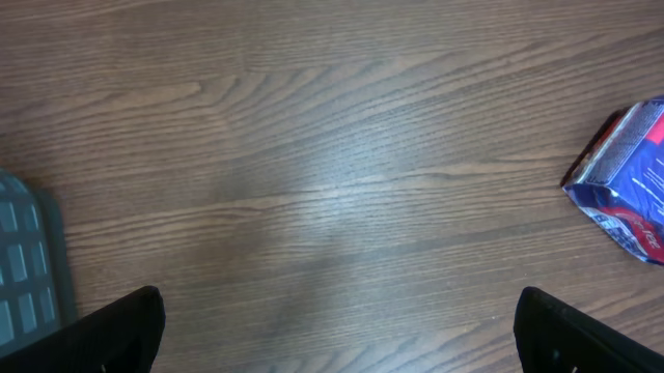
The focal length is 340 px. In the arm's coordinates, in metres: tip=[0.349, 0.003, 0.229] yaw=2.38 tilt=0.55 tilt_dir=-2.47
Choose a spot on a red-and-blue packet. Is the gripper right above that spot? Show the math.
Red-and-blue packet: at (612, 184)
Spot straight below the gripper: (312, 242)
Offset right in the image ≈ 0.272 m
Offset up in the image ≈ 0.057 m
Image right, in the arm's axes = (cos(yaw), sin(yaw)) = (cos(2.38), sin(2.38)) = (-0.724, 0.690)
Image up, in the arm's axes = (-sin(yaw), cos(yaw)) = (-0.690, -0.724)
Move = offset right * image right + offset up * image up = 0.272 * (-0.724, 0.690) + 0.057 * (-0.690, -0.724) = (-0.236, 0.146) m
New position = tip + move = (0.349, 0.003) + (-0.236, 0.146) = (0.113, 0.149) m
Distance to move = sqrt((-0.236)^2 + 0.146^2) = 0.278 m
Lined up (within 0.02 m)? 0.278 >= 0.02, so no
